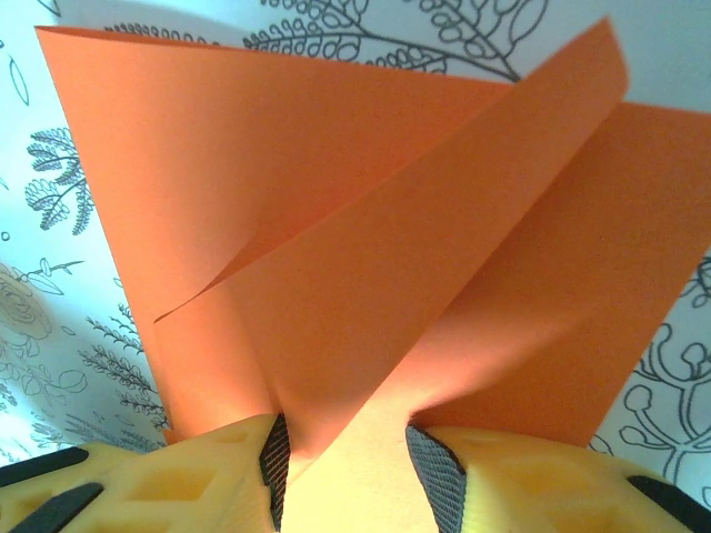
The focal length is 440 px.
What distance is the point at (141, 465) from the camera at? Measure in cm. Maybe 6.7 centimetres.
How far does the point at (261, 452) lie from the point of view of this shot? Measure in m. Roughly 0.072 metres from the viewpoint.
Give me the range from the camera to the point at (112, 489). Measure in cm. Looks like 6.1 centimetres.
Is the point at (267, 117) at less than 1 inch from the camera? no
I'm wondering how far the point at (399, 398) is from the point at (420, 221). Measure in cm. Roughly 3.9 centimetres in a straight line.
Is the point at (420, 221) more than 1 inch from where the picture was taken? yes
